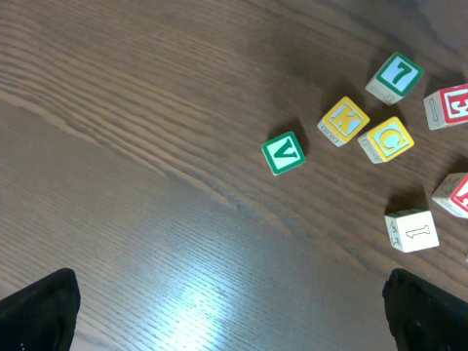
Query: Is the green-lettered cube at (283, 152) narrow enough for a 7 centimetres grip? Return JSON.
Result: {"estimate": true}
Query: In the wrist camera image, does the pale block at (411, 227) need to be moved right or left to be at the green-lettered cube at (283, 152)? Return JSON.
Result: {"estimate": "left"}
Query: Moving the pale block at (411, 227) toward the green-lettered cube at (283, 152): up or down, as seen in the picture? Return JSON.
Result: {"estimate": "up"}
